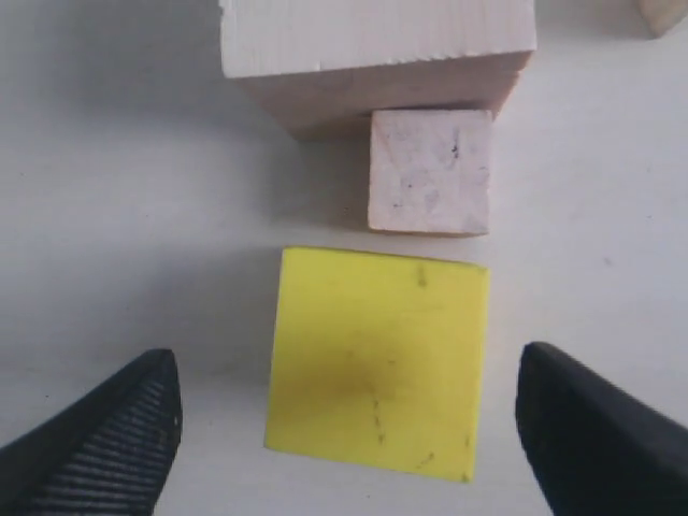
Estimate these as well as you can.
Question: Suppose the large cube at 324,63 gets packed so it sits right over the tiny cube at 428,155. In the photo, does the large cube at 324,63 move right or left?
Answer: right

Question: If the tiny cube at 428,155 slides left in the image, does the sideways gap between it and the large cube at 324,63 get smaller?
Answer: yes

